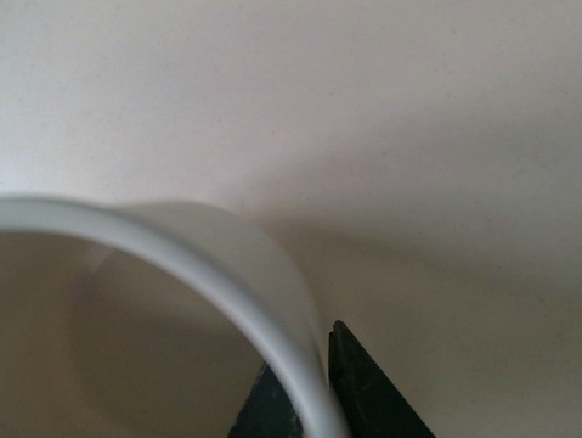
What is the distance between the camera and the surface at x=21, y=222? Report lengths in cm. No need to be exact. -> Depth: 8 centimetres.
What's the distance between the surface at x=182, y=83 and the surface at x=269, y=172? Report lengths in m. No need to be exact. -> Looks like 0.04 metres.
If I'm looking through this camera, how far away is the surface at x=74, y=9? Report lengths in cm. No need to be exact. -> Looks like 18 centimetres.
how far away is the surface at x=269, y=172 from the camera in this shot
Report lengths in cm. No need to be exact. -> It's 16 centimetres away.
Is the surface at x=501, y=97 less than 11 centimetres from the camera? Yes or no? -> No
